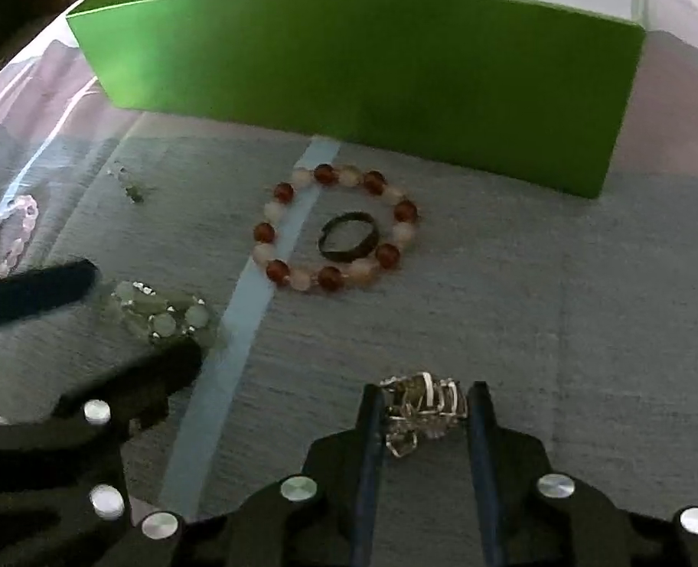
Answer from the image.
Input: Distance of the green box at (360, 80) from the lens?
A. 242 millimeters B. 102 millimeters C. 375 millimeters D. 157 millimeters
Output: D. 157 millimeters
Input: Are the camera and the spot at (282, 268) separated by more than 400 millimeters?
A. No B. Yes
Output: A. No
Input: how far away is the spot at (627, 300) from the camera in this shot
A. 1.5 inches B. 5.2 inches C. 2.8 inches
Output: B. 5.2 inches
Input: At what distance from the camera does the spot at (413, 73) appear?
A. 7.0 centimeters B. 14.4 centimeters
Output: B. 14.4 centimeters
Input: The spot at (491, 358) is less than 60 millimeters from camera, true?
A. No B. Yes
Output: A. No
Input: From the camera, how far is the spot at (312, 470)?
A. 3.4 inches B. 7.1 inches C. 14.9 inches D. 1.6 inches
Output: A. 3.4 inches
